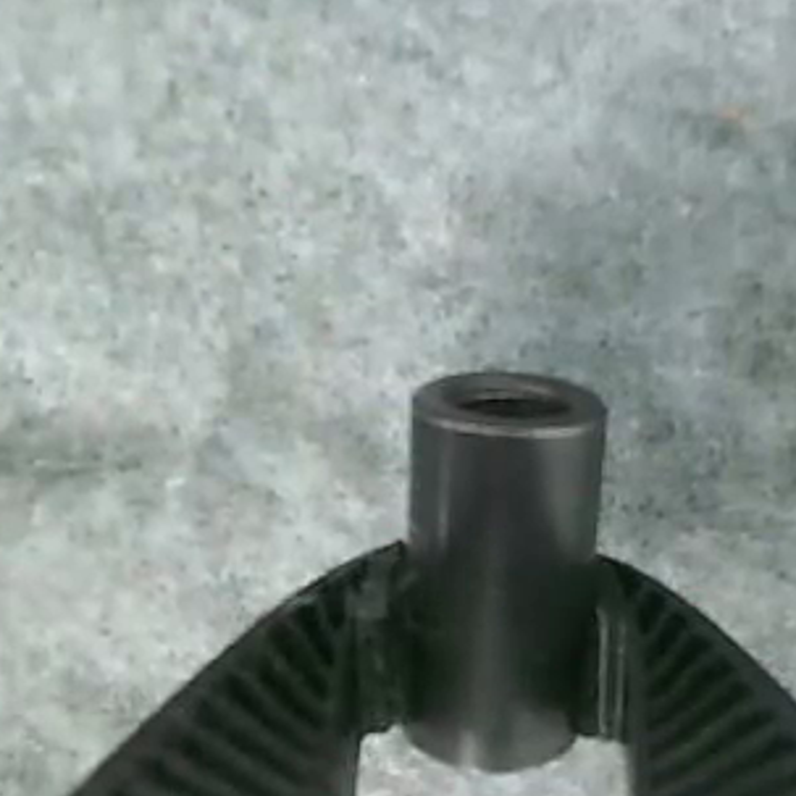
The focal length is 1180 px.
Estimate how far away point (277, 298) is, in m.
0.14
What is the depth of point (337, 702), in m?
0.11
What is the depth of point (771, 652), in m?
0.14
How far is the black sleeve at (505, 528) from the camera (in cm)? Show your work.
Real size ≈ 3.9 cm
Edge pixels: (499, 771), (509, 374)
Apparent size = √((509 - 499)² + (771 - 374)²) = 397 px
Depth = focal length × real size / apparent size = 1180 × 3.9 / 397 = 11.6 cm
